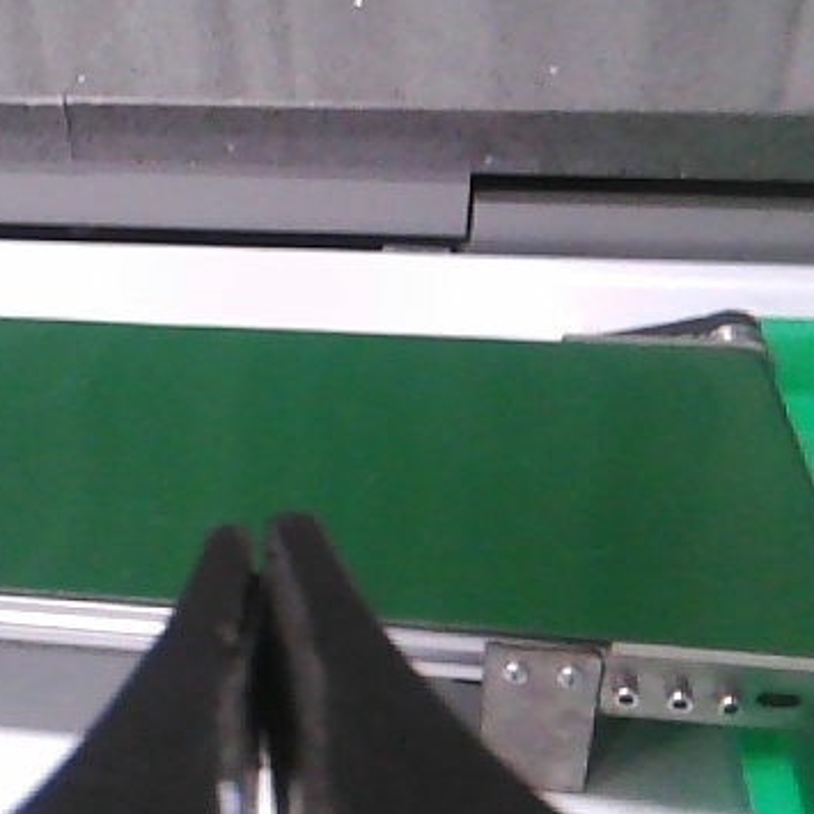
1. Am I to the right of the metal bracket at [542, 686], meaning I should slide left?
No
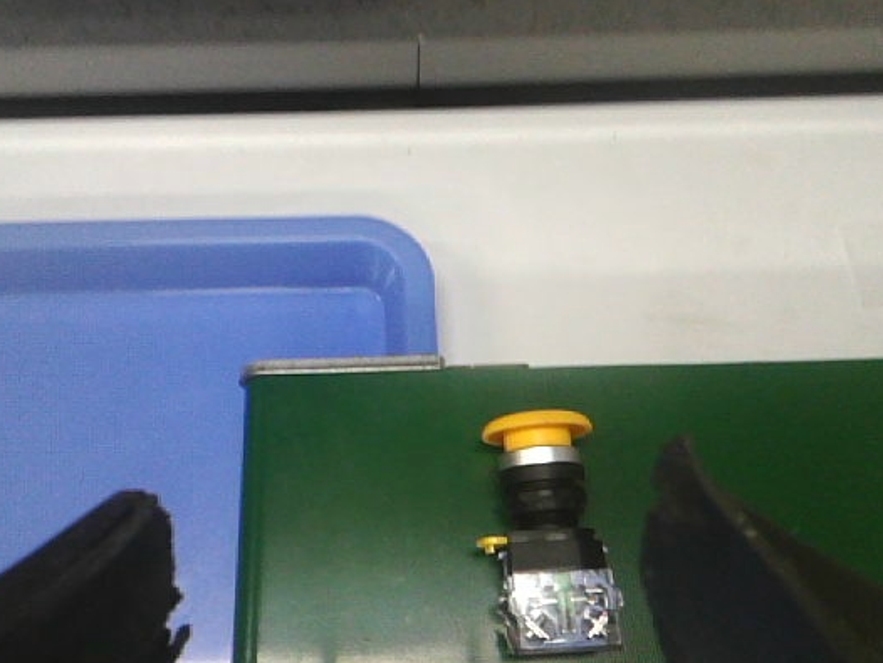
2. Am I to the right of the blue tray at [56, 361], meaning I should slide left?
Yes
